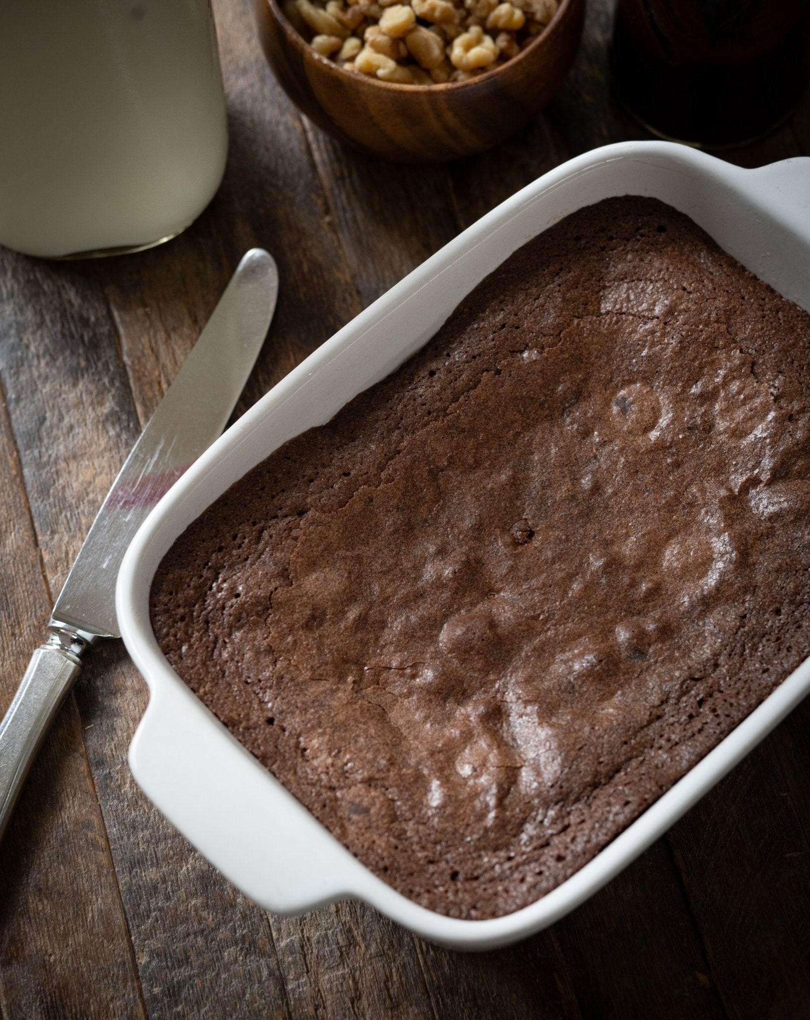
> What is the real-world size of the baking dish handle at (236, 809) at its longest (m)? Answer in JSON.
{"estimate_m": 0.08}
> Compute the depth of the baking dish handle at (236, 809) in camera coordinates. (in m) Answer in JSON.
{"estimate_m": 0.44}
